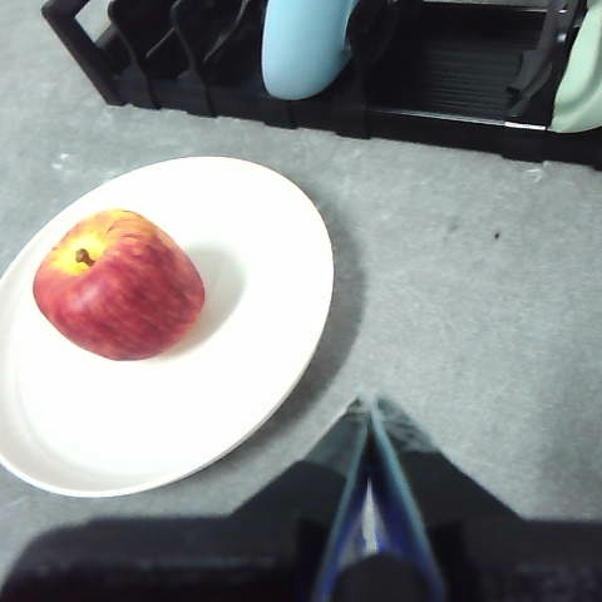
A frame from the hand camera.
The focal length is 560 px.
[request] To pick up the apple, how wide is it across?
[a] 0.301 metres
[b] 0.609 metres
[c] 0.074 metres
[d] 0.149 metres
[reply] [c] 0.074 metres
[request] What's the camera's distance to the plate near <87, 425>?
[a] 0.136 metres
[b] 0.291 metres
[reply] [b] 0.291 metres
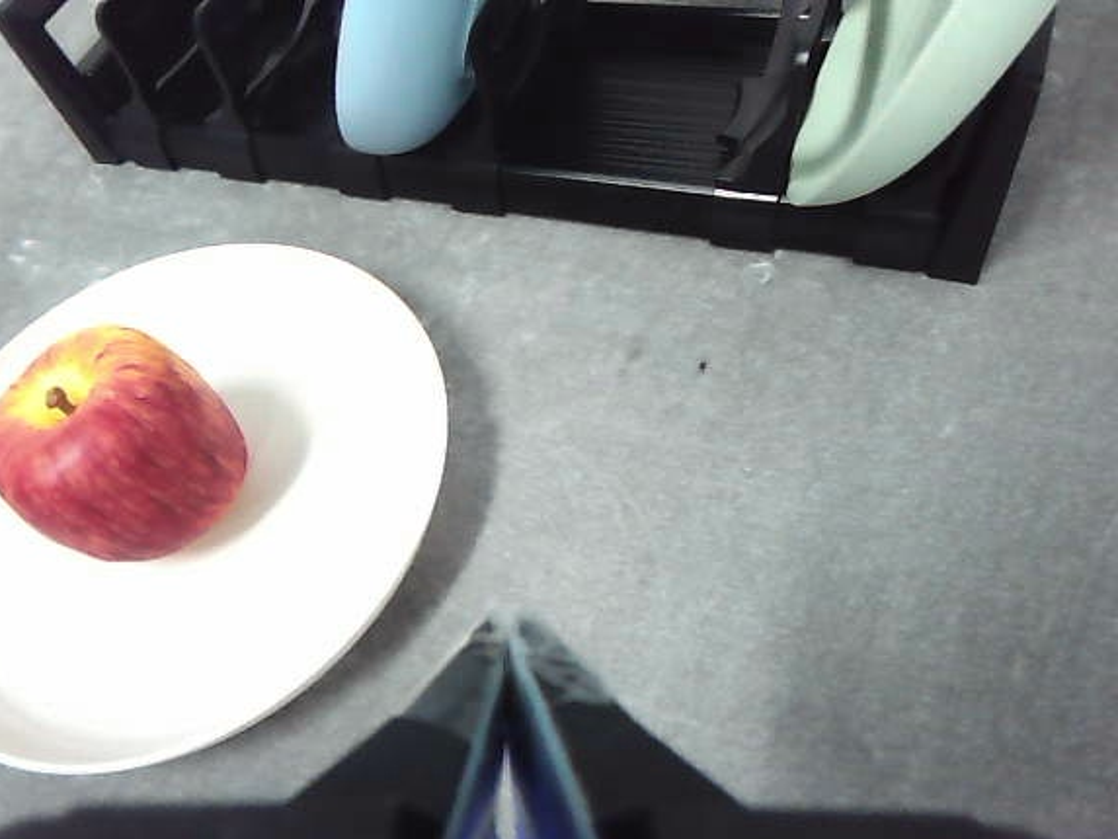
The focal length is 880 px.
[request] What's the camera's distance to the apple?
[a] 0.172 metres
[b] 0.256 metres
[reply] [b] 0.256 metres
